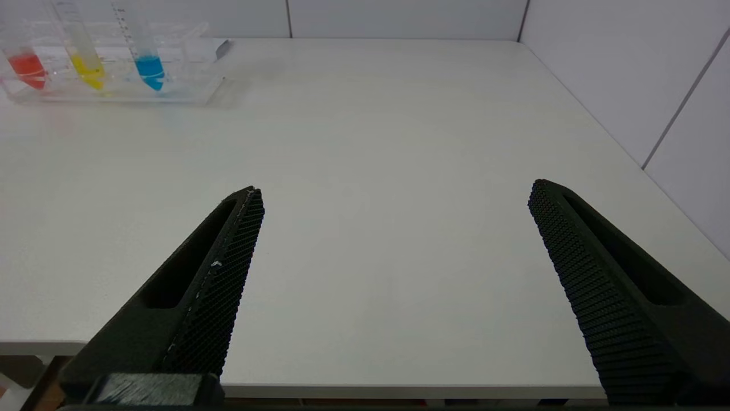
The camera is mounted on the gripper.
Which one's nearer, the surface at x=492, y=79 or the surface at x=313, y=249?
surface at x=313, y=249
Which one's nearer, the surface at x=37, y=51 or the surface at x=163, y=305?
surface at x=163, y=305
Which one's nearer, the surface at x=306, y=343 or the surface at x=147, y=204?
surface at x=306, y=343
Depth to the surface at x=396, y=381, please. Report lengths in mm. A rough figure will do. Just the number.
228
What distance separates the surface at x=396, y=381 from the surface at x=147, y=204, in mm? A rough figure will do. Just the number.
277
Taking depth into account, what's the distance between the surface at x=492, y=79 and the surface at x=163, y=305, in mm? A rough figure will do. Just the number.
579
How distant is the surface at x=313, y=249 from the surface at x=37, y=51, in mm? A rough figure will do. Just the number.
459
